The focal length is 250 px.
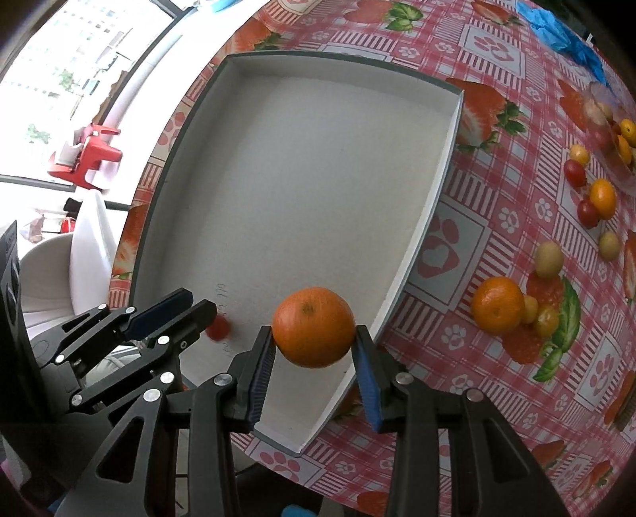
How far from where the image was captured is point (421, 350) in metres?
0.16

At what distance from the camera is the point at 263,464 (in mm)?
197

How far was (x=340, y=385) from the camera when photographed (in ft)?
0.57

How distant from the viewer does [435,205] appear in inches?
4.96

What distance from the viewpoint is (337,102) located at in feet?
0.56

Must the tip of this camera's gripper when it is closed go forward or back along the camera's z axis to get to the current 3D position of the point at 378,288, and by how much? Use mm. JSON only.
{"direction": "forward", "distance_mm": 38}

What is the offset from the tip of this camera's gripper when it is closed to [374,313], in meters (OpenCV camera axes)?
(0.043, -0.006, 0.039)

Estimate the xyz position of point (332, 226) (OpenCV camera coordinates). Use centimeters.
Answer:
(1.5, -3.3, 17.5)

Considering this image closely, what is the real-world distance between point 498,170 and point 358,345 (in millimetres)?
171

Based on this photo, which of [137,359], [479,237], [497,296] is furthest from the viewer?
[479,237]

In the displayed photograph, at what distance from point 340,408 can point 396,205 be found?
164mm

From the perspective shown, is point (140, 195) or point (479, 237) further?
point (140, 195)

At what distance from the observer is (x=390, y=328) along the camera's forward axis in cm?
16.7

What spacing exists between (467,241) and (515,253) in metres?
0.04

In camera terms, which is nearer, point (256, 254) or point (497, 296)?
point (497, 296)

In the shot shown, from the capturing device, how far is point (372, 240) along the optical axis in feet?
0.55

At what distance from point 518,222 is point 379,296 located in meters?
0.13

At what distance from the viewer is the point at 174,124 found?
0.19 m

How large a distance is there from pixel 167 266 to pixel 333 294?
0.648 feet

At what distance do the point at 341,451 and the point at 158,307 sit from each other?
0.640 feet

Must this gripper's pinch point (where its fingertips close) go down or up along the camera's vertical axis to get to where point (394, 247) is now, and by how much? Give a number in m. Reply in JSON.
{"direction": "up", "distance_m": 0.053}

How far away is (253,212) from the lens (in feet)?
0.63

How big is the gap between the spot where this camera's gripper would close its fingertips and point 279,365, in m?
0.08

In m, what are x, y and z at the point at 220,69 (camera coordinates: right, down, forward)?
(-0.090, -0.197, 0.165)

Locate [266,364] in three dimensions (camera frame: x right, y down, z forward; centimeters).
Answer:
(-1.9, 3.9, 9.7)

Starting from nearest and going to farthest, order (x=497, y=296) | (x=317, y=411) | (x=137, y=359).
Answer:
(x=137, y=359)
(x=497, y=296)
(x=317, y=411)

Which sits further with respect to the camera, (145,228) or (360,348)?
(145,228)
